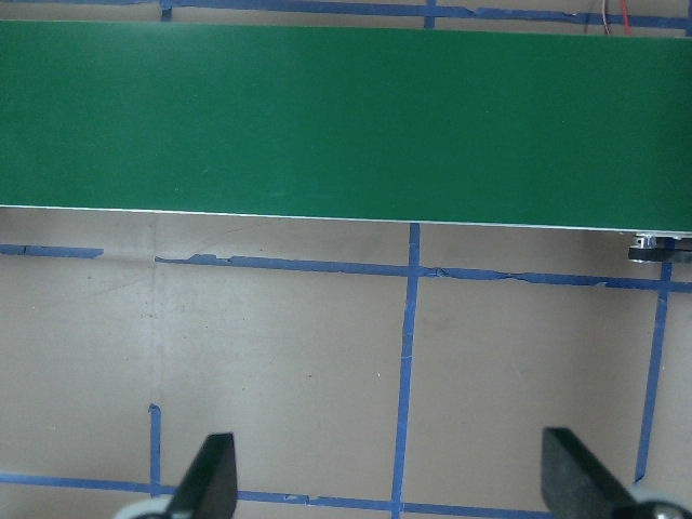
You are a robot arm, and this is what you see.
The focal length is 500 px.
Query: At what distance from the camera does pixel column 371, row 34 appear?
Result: Somewhere near 0.39 m.
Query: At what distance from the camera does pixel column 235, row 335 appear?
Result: Somewhere near 0.49 m.
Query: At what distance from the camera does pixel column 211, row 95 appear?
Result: Somewhere near 0.39 m.
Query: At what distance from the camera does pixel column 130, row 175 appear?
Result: Somewhere near 0.40 m.
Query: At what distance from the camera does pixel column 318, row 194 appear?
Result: Somewhere near 0.40 m.
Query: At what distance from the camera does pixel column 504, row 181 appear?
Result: Somewhere near 0.39 m.
